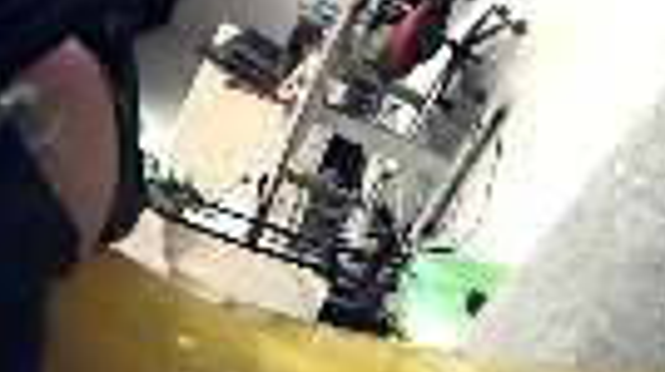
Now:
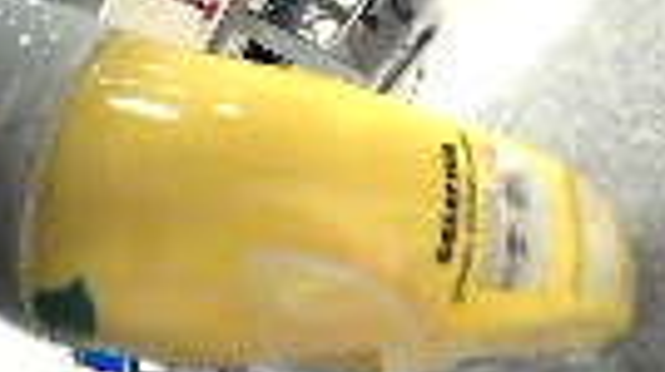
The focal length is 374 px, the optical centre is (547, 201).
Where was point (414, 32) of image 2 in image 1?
[488, 112]
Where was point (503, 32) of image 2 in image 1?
[575, 102]
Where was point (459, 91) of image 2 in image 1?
[538, 166]
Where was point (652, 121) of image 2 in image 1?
out of view
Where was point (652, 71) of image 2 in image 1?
out of view
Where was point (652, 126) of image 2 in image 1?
out of view
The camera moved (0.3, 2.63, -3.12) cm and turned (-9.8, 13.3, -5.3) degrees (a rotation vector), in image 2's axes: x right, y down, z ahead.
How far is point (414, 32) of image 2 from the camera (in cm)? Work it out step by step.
Same point in image 1: (488, 112)
Lens distortion: too large to triangulate
Depth ≈ 148.3 cm
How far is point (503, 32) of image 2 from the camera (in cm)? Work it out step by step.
Same point in image 1: (575, 102)
Lens distortion: too large to triangulate
Depth ≈ 117.3 cm
